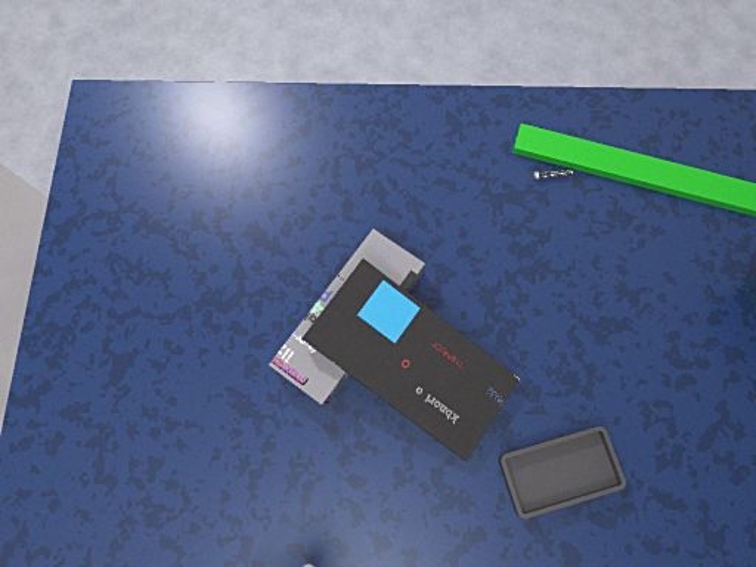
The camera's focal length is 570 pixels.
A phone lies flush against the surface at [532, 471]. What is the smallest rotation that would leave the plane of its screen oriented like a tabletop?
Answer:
0°.
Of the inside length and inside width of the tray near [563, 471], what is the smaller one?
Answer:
0.039 m.
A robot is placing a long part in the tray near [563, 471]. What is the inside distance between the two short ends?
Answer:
0.075 m.
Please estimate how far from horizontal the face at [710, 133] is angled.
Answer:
0°.
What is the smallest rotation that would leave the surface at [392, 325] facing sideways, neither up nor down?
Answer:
77°.
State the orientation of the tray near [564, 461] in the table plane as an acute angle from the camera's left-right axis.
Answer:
16°.
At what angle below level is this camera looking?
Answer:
74°.
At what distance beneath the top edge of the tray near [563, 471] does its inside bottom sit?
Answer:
0.008 m.
